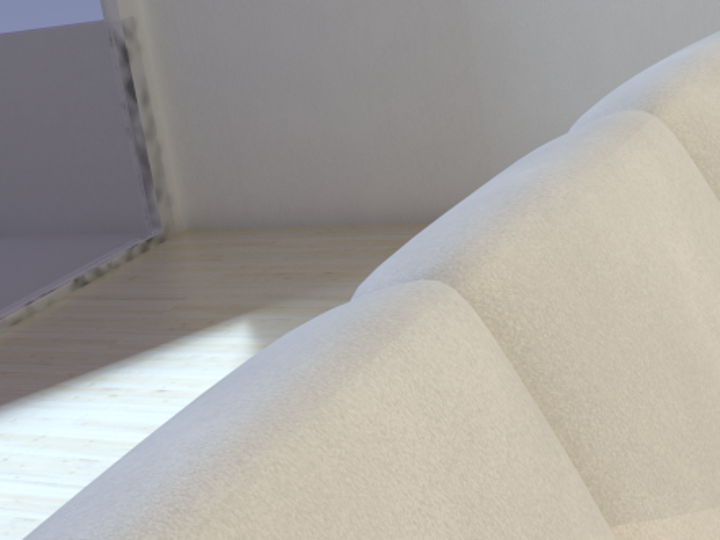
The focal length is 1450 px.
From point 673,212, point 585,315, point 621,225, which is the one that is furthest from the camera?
point 673,212

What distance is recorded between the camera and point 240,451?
85 cm

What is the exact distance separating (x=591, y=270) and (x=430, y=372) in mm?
307

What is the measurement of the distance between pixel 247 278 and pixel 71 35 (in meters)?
1.00

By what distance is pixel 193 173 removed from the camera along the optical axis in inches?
196

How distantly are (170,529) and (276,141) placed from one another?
13.3 feet

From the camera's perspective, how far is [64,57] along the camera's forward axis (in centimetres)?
453

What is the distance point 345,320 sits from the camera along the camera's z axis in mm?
1042

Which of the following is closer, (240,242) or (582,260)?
(582,260)

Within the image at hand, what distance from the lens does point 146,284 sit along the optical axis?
4.46 meters

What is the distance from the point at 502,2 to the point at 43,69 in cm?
142

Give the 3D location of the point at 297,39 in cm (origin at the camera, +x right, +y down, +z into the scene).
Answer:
(-20, -74, 464)

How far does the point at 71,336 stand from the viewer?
4.05 meters

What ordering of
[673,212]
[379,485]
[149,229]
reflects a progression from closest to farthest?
[379,485], [673,212], [149,229]

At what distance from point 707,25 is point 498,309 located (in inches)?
122

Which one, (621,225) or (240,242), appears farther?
(240,242)

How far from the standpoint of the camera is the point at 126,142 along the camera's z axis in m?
4.82

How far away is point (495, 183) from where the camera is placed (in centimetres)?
143

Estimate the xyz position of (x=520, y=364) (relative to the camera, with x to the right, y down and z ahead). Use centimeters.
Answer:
(13, 7, 117)

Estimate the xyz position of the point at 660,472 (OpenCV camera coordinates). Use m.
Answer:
(0.24, 0.17, 1.22)

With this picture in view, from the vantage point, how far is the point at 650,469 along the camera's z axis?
121 centimetres

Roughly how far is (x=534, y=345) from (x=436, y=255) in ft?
0.35

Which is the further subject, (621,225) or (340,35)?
(340,35)
